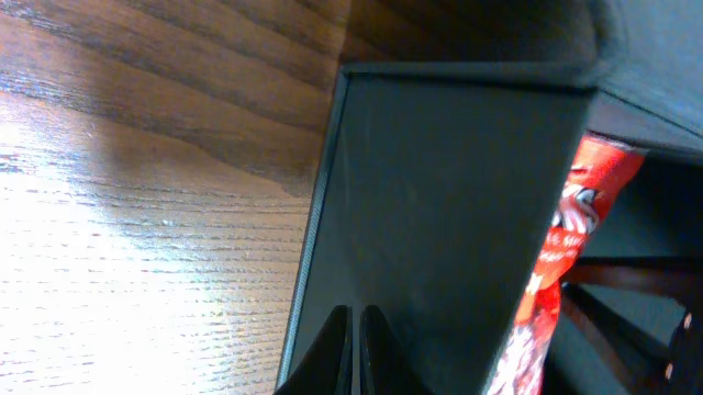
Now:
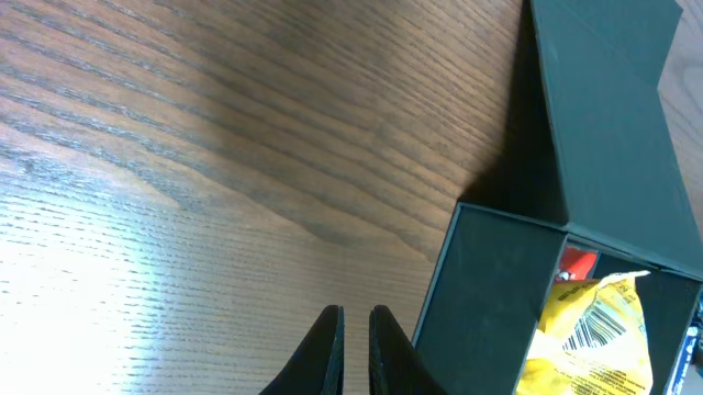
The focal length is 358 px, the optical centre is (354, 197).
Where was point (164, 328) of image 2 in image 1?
out of view
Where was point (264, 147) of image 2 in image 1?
out of view
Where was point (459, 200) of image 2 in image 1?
[348, 60]
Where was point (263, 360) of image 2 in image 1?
out of view
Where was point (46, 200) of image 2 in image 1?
out of view
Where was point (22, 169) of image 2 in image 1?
out of view
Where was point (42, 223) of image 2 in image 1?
out of view
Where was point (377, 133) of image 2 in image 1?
out of view
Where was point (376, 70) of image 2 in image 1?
out of view
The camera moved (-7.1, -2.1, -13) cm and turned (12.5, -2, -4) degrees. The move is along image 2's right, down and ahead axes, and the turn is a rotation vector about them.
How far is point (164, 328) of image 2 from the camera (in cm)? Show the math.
In image 1: out of view, so can't triangulate
Depth by eye ≈ 18.2 cm
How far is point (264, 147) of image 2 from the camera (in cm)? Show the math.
In image 1: out of view, so can't triangulate
Depth by eye ≈ 18.8 cm
